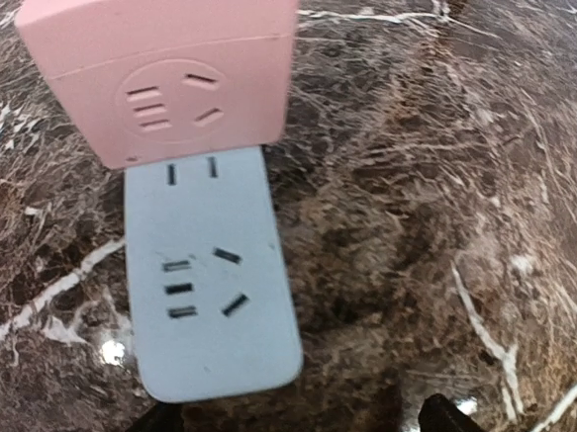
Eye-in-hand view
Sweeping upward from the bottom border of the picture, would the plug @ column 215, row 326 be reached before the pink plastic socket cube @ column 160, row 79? yes
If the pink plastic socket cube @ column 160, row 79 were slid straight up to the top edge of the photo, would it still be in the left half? yes
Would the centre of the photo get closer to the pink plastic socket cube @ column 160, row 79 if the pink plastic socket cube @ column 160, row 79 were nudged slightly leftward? no
